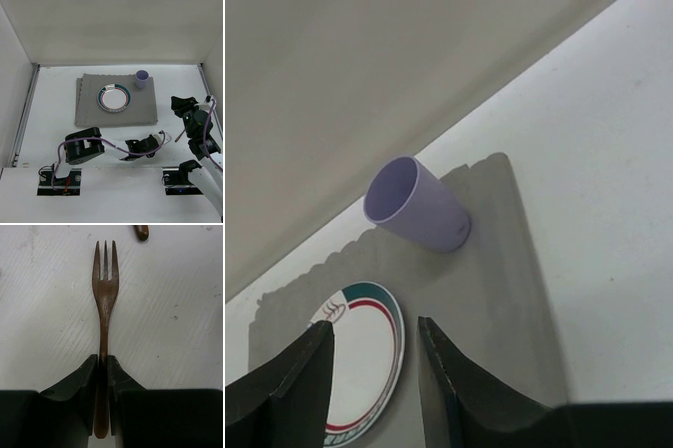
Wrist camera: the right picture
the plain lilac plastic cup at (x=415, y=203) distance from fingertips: 28.9 centimetres
